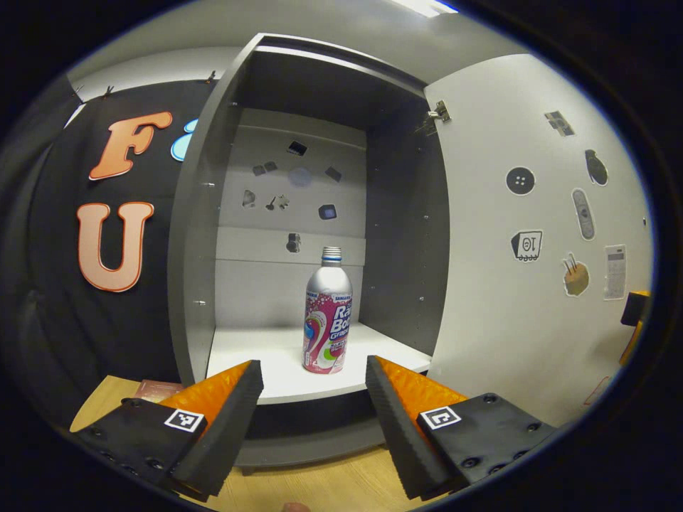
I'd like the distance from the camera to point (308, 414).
0.367 m
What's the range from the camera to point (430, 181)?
0.369 m
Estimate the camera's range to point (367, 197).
0.561 m
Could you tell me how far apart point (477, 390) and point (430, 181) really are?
0.389 m
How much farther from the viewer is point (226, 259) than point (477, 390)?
0.188 m
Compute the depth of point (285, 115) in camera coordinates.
0.472 m
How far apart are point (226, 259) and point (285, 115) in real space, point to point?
0.440 m
